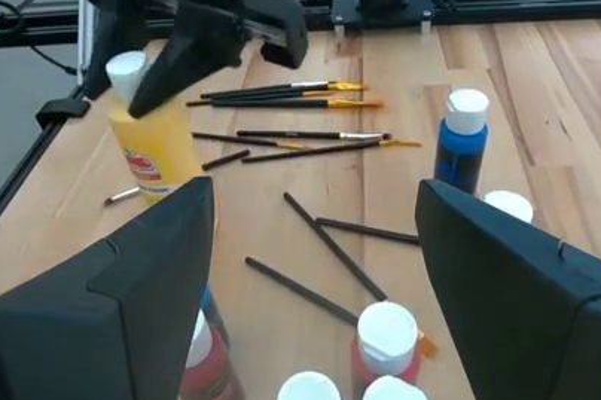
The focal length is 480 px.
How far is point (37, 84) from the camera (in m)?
2.206
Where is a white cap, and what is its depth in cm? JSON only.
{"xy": [389, 332], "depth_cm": 21.6}
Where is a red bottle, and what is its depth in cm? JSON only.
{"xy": [210, 381], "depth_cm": 24.5}
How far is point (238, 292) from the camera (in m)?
0.354
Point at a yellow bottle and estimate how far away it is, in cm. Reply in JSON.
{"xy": [153, 139], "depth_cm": 30.4}
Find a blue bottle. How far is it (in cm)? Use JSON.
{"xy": [464, 131], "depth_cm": 33.8}
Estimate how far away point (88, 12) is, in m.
0.619
